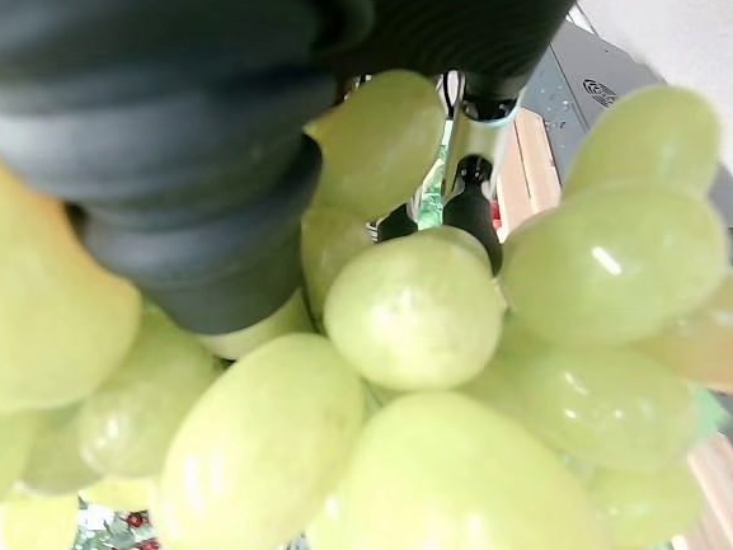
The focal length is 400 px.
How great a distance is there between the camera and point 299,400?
0.06 m

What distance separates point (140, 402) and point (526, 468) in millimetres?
61

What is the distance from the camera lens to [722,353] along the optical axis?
3.17 inches

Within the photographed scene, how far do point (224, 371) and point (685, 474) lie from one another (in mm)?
99

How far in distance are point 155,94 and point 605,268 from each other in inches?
2.86

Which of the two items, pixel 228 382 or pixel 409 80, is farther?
pixel 409 80

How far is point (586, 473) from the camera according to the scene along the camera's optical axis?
85mm

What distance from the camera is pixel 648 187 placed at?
75 mm

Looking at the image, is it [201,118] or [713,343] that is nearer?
[201,118]

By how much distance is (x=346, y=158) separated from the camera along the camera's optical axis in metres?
0.09

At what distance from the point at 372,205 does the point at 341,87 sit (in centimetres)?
2.5

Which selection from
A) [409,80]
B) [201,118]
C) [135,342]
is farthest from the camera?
[409,80]

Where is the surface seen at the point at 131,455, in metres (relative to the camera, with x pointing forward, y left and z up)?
(0.063, 0.038, -0.029)

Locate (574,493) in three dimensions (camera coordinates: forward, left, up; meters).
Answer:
(0.063, -0.032, -0.034)

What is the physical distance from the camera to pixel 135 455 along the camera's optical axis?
2.48 inches

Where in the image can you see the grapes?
(412, 311)

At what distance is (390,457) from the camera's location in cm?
6.3

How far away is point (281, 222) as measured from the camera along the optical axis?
55mm
